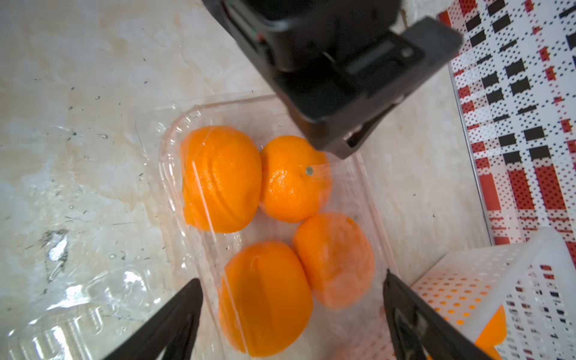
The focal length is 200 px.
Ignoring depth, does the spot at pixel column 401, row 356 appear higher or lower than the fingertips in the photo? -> Lower
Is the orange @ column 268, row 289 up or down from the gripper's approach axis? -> down
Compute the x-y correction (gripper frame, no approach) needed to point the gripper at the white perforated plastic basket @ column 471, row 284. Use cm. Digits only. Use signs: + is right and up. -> [18.3, -9.5]
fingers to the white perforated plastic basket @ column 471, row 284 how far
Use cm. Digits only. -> 22.0
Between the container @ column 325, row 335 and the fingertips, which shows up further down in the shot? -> The container @ column 325, row 335
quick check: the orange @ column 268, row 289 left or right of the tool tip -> left
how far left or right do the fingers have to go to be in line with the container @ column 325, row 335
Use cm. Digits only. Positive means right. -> 3.6
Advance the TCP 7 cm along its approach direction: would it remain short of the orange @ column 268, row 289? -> Nope
